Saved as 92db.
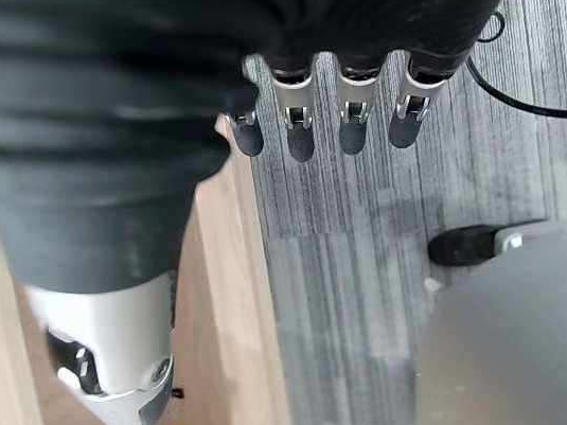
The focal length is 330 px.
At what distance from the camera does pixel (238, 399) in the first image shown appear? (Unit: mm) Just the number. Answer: 671
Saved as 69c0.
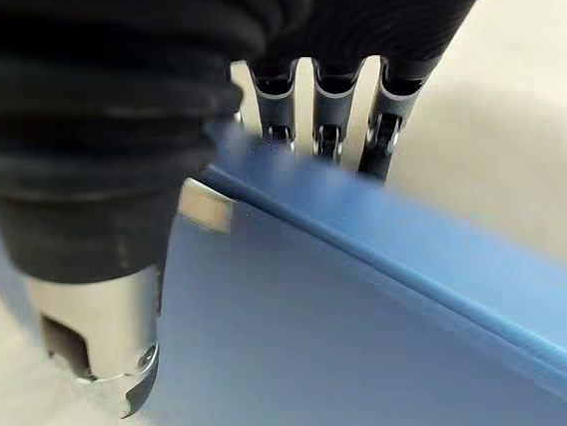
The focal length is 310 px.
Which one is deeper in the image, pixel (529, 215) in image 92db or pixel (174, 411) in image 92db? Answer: pixel (174, 411) in image 92db
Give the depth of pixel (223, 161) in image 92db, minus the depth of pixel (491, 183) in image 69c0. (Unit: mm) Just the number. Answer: -95
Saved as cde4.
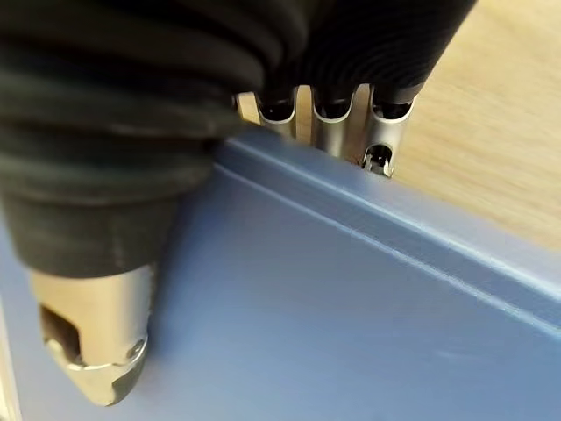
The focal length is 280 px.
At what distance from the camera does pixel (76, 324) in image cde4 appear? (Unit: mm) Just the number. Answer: 91
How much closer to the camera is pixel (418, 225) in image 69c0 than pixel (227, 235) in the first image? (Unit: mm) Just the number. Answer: 563
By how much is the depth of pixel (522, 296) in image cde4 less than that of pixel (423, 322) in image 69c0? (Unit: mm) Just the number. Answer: 23
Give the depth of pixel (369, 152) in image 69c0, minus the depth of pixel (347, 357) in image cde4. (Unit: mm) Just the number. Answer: 68
